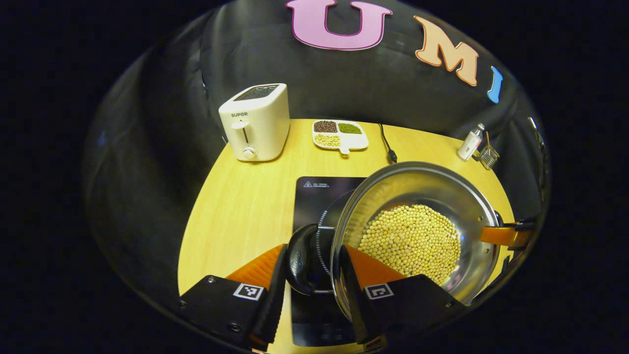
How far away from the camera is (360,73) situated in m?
0.366

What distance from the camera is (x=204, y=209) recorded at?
271 millimetres

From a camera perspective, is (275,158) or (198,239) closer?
(198,239)

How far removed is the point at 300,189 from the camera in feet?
0.868

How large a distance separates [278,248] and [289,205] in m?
0.165

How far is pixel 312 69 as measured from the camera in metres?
0.371

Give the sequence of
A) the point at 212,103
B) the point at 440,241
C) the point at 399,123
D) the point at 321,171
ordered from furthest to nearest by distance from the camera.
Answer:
the point at 399,123 → the point at 212,103 → the point at 321,171 → the point at 440,241

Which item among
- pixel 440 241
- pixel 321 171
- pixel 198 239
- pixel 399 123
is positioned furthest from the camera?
pixel 399 123

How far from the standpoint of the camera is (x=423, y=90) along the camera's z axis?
1.197 ft

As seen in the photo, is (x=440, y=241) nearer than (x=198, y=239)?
Yes

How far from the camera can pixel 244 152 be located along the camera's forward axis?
33.6 cm

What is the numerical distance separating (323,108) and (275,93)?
0.781 feet

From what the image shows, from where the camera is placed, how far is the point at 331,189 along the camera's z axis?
264mm

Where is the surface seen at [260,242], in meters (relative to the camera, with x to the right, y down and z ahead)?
(-0.094, 0.125, 0.241)

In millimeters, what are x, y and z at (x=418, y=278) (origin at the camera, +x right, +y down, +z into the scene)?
(65, 70, 63)

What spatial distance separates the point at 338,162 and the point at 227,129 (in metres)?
0.277

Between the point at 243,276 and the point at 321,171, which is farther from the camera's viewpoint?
the point at 321,171

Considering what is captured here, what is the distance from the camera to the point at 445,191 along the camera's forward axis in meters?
0.183

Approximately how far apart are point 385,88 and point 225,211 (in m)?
0.601

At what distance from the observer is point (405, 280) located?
6.4 cm

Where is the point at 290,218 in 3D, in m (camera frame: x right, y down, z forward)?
(-0.044, 0.081, 0.277)

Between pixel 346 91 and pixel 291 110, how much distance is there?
0.668 feet

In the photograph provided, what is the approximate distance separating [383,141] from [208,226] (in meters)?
0.533
